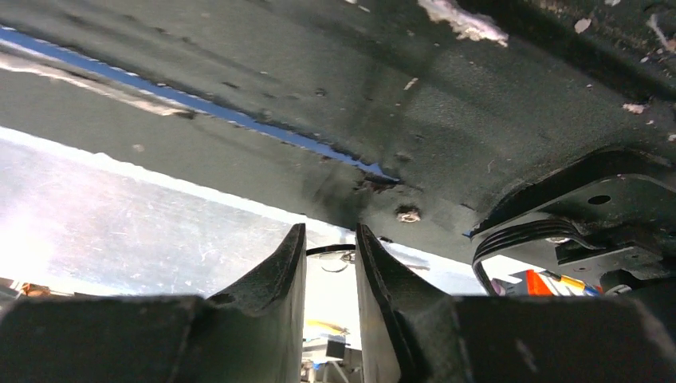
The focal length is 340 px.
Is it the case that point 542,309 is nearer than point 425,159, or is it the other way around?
point 542,309

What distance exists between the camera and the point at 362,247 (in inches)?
4.59

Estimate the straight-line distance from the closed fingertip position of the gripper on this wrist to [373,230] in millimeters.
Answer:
27

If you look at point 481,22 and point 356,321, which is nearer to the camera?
point 481,22

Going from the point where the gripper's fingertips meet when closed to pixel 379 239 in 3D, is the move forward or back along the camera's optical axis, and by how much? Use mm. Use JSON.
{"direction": "forward", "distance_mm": 26}

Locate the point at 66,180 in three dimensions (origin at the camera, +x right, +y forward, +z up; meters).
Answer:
(-0.134, 0.169, 0.006)

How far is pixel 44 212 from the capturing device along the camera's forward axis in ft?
0.700

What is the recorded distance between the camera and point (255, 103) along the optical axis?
0.351ft

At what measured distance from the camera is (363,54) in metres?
0.087

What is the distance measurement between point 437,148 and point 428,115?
15 millimetres

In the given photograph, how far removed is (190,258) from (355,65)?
0.219 m

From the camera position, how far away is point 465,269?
0.199m

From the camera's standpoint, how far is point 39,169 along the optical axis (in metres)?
0.163

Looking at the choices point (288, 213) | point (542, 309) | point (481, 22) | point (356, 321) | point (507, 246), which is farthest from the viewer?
point (356, 321)

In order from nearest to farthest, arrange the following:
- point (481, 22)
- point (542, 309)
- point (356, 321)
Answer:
1. point (542, 309)
2. point (481, 22)
3. point (356, 321)

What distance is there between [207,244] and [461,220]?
158 millimetres

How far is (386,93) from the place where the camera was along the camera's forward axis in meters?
0.097

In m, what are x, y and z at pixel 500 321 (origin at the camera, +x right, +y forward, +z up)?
(0.016, 0.033, -0.012)

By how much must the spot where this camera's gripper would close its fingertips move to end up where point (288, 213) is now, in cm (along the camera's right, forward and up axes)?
(-2.1, 1.7, 0.7)

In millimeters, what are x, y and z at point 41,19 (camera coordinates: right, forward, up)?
(-78, 90, 45)

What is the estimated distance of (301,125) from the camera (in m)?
0.113

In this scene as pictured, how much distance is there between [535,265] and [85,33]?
205mm

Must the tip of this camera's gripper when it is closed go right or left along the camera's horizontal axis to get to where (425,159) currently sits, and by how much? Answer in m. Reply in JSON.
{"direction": "right", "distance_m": 0.033}

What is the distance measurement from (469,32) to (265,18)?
4.8 centimetres

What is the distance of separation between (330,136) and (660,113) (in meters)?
0.092

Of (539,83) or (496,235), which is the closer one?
(539,83)

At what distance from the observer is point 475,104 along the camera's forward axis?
9.6 centimetres
